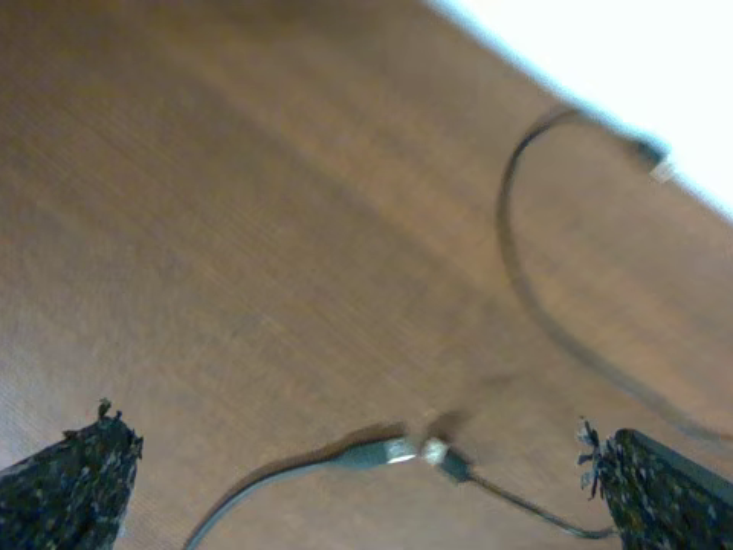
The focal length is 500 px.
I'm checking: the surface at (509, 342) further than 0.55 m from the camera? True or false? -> False
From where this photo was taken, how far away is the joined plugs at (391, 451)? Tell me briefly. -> From the viewpoint of this photo, the joined plugs at (391, 451) is 0.295 m away.
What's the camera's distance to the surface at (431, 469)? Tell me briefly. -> In camera coordinates, the surface at (431, 469) has a depth of 0.295 m.
